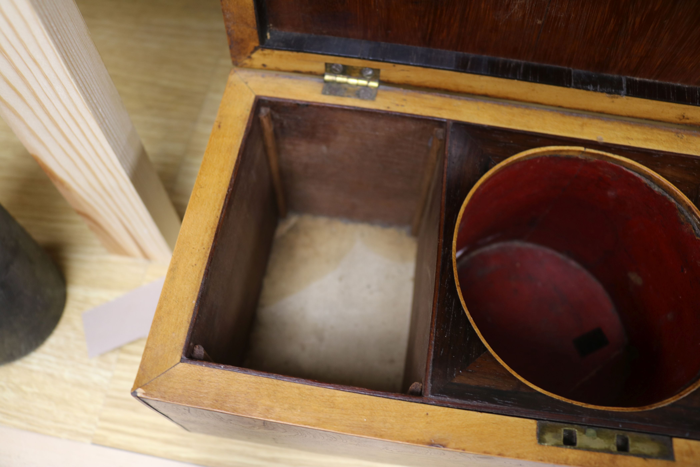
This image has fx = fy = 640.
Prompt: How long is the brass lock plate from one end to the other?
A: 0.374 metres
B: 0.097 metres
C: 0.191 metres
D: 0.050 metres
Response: D

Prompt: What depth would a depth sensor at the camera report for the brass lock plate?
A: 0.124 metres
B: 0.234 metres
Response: B

